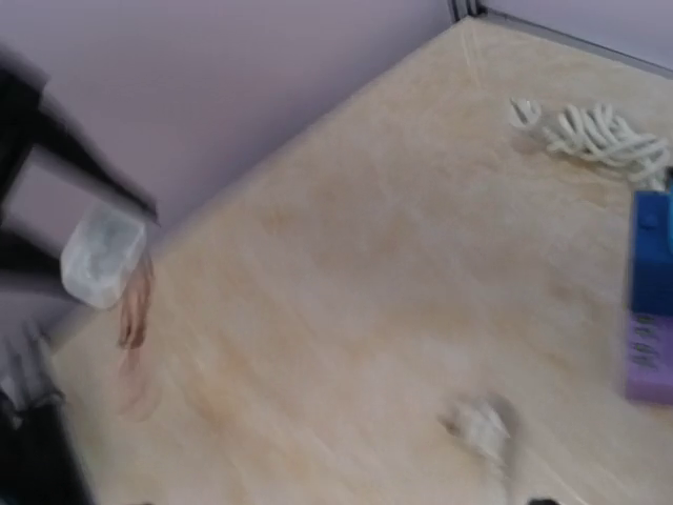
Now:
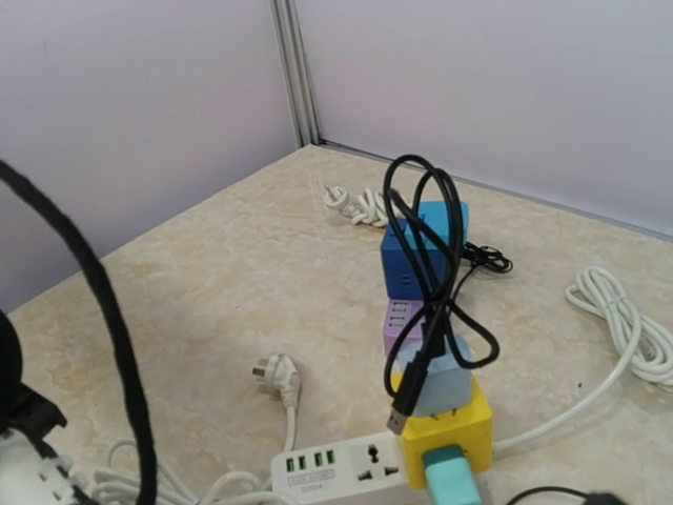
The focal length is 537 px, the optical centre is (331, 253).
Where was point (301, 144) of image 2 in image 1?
[455, 16]
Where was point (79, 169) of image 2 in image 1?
[174, 96]
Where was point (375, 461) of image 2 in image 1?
out of view
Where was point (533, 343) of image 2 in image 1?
out of view
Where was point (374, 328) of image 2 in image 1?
[602, 344]
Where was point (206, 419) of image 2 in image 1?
[382, 481]
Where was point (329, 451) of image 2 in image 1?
out of view
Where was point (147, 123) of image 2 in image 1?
[254, 19]
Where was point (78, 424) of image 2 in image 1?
[218, 470]
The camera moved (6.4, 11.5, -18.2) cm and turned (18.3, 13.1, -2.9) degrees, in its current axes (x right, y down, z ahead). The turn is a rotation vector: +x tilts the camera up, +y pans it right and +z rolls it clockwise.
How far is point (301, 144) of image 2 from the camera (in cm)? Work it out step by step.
In image 1: (455, 16)
Lens distortion: too large to triangulate
Depth by eye: about 101.9 cm
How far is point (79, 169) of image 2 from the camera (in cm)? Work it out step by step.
In image 1: (174, 96)
Lens distortion: too large to triangulate
Depth by eye: about 72.8 cm
